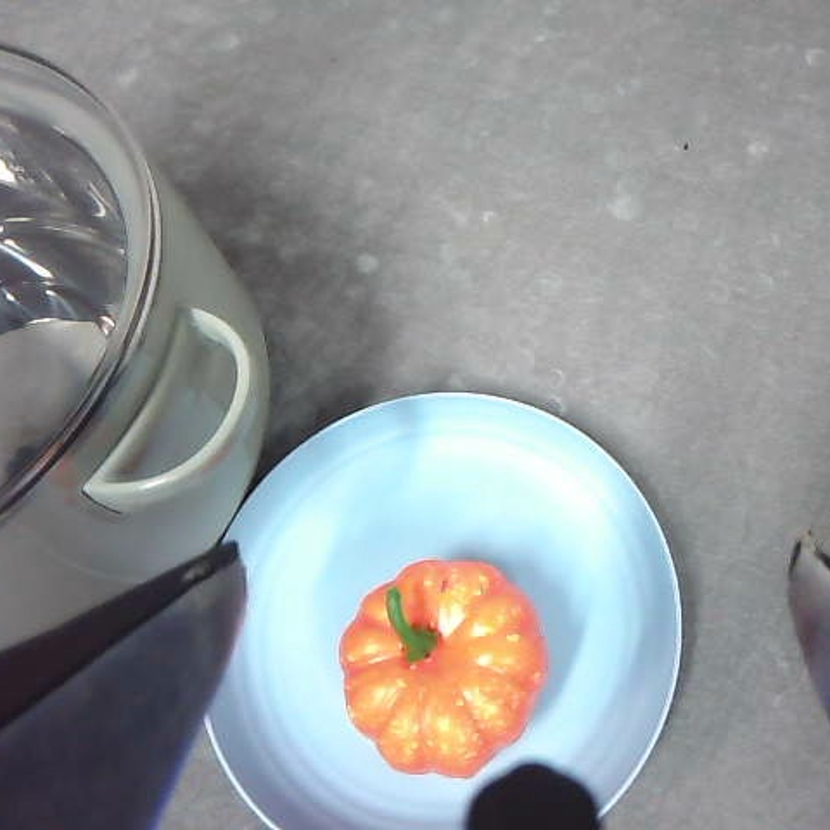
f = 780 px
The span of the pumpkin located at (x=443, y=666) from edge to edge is 7.5 cm.
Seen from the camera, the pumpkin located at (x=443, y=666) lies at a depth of 28.5 cm.
